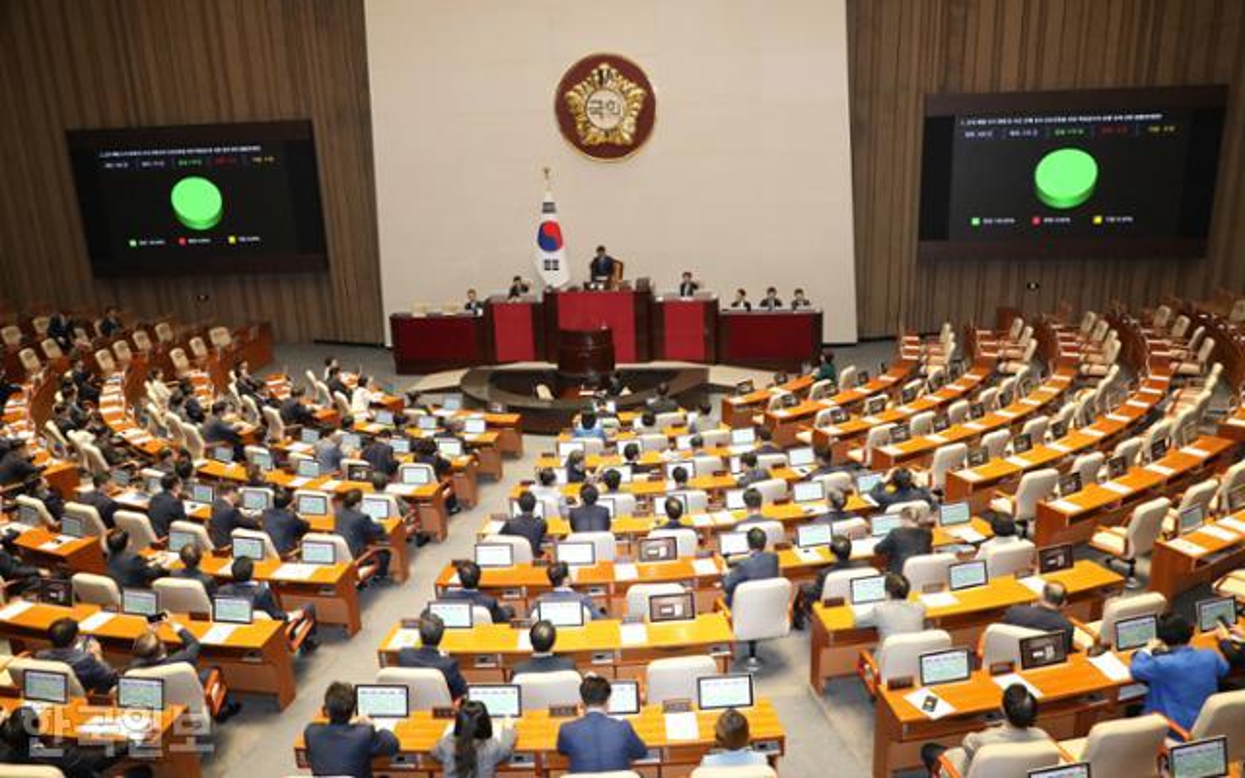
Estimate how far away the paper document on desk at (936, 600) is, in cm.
768.8
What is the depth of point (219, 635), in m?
7.625
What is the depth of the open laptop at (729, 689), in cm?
627.7
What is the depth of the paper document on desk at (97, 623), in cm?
797.9
